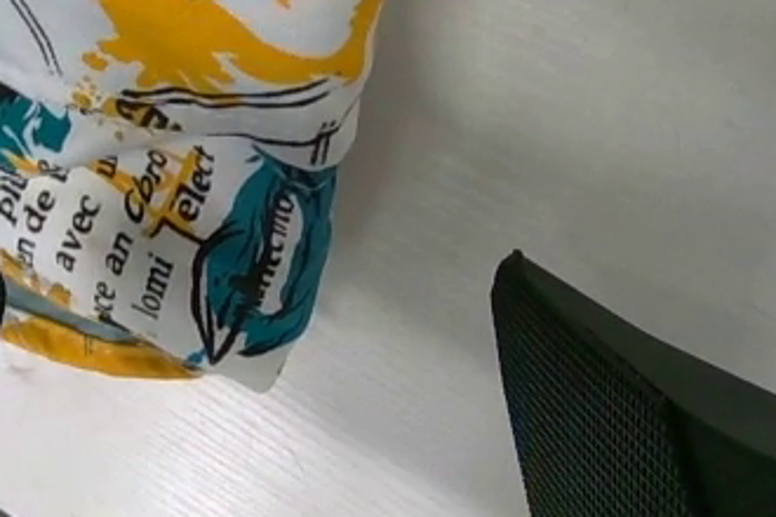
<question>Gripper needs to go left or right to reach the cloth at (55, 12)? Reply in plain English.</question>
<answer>To bring the tool in line with the cloth at (55, 12), nudge it left.</answer>
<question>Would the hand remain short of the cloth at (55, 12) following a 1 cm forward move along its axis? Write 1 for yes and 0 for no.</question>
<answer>1</answer>
